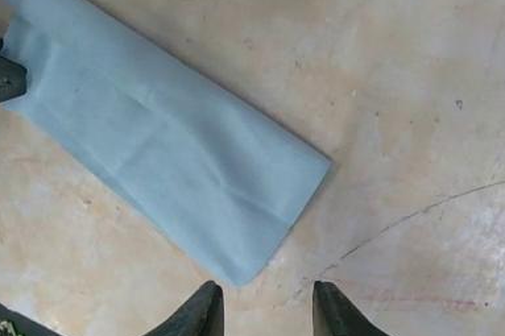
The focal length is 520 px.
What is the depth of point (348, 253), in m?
0.194
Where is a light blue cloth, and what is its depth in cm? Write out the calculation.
Position in the image: (223, 179)
Edges: (5, 37), (289, 229)
Size in pixels = sqrt((289 - 5)^2 + (229 - 37)^2) = 343 px
Actual size ≈ 13.5 cm
Depth = focal length * actual size / size in pixels = 520 * 13.5 / 343 = 20.5 cm
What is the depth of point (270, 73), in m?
0.186
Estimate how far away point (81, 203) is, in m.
0.213
